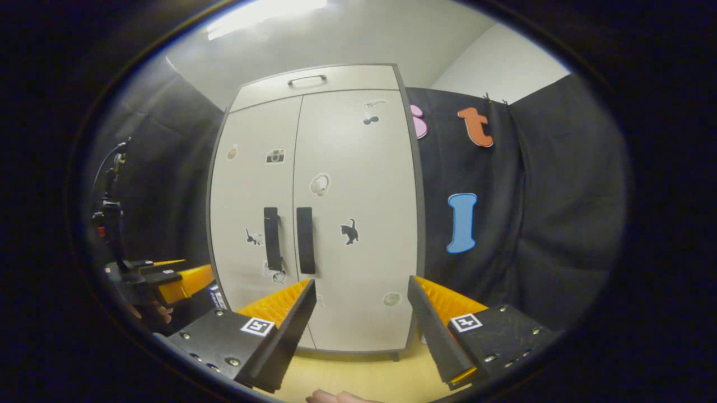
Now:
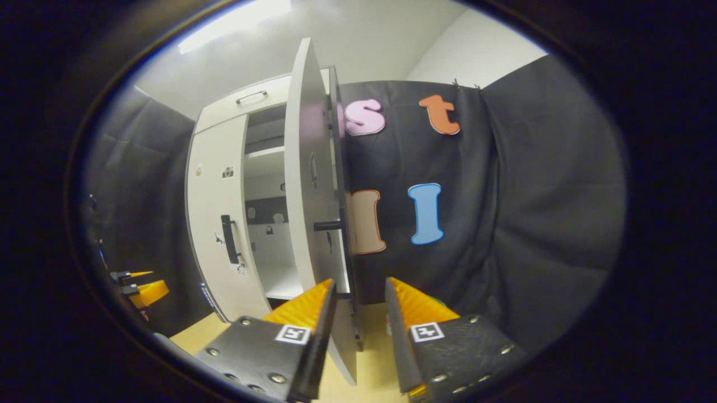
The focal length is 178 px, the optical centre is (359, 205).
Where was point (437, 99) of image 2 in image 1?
[473, 112]
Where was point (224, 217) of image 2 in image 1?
[268, 210]
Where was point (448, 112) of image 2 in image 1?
[482, 125]
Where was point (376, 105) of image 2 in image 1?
[418, 111]
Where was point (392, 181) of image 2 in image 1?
[434, 189]
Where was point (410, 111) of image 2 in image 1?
[450, 121]
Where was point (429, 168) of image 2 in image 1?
[466, 178]
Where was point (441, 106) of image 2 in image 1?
[477, 118]
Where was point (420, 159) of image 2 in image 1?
[459, 169]
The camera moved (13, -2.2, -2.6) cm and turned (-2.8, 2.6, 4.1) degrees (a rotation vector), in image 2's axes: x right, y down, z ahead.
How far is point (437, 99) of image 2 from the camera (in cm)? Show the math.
Match in image 1: (473, 112)
Lens distortion: too large to triangulate
Depth by eye ≈ 72.7 cm
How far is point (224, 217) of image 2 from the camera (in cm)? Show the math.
Match in image 1: (268, 210)
Lens distortion: too large to triangulate
Depth by eye ≈ 34.0 cm
